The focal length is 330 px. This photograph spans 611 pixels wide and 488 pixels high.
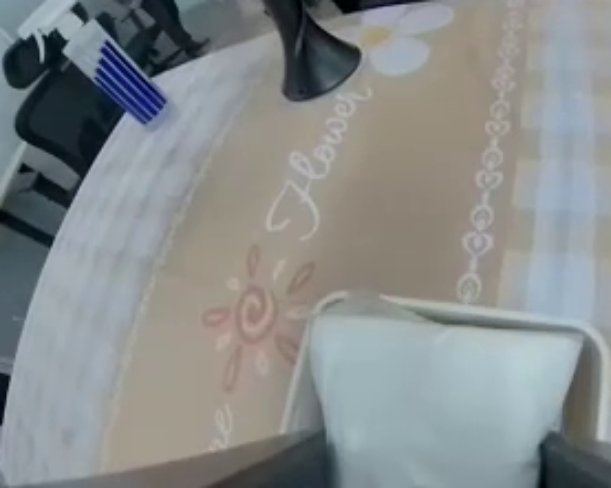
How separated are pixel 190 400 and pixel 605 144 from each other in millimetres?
376

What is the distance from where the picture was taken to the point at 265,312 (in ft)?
0.863

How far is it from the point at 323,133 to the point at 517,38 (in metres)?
0.212

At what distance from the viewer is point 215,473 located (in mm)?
65

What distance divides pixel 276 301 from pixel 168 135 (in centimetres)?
37.2

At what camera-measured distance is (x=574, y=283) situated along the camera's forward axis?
14.6 cm

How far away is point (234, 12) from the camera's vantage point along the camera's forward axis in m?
3.314

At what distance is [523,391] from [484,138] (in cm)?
21.5

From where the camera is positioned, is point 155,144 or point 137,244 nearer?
point 137,244

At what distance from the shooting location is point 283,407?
21.9 cm

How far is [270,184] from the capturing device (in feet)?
1.074

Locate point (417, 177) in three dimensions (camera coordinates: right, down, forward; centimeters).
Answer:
(8.1, -5.1, 23.9)

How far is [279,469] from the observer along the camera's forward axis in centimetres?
7.0

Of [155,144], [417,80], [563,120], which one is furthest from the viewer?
[155,144]

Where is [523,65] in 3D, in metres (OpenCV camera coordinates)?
(0.177, -0.168, 0.236)

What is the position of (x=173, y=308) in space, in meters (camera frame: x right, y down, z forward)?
(-0.127, 0.057, 0.330)

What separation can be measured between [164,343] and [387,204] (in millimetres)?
237

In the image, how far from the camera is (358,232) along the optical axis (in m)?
0.246

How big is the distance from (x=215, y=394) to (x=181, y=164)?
0.962 feet

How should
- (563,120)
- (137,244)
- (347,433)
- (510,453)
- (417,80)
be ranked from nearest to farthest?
(510,453) → (347,433) → (563,120) → (417,80) → (137,244)

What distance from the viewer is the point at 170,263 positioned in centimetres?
36.2

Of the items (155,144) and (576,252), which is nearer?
(576,252)

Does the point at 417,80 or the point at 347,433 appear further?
the point at 417,80
